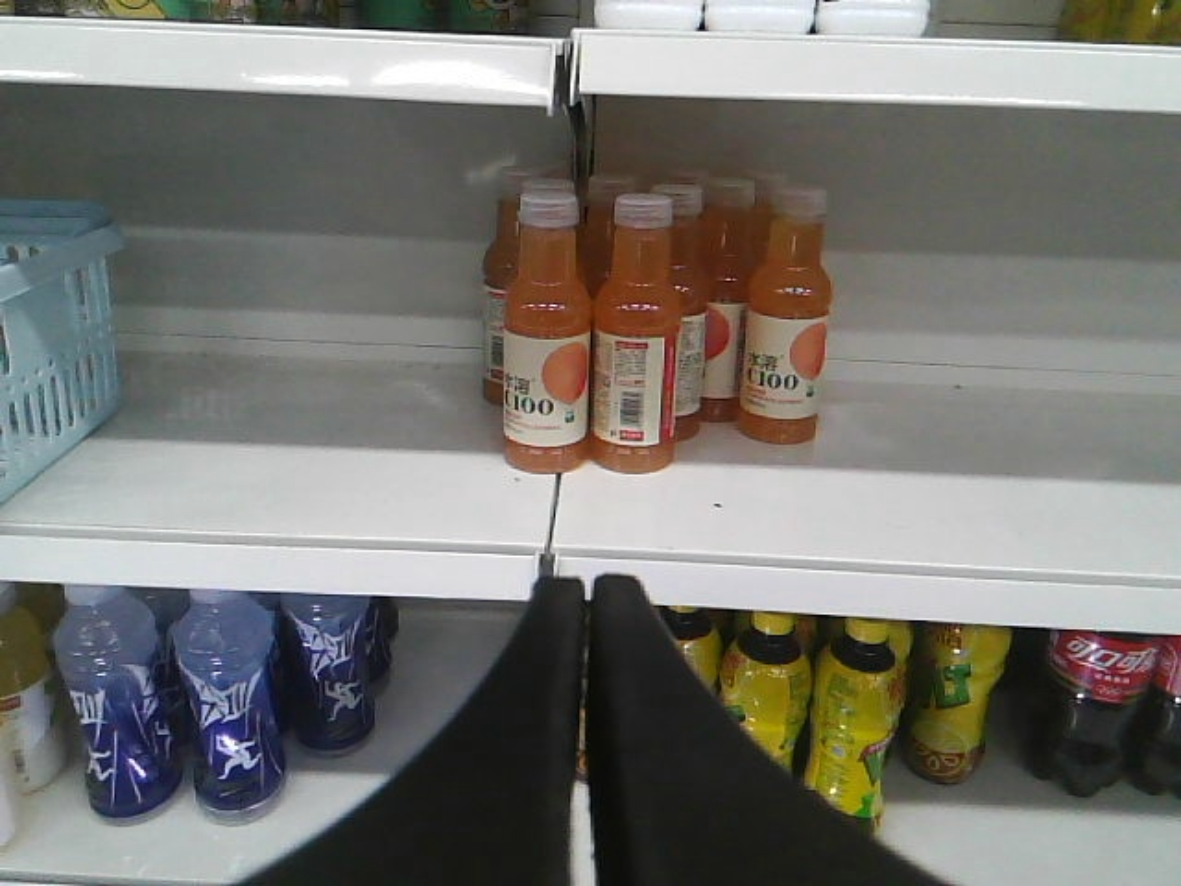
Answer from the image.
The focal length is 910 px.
the orange juice bottle near (547, 314) major axis length ... 19.6 centimetres
the orange juice bottle near (547, 314) width, estimated ... 5.9 centimetres
the coke near (1097, 672) vs the orange juice bottle near (547, 314) nearer camera ... The orange juice bottle
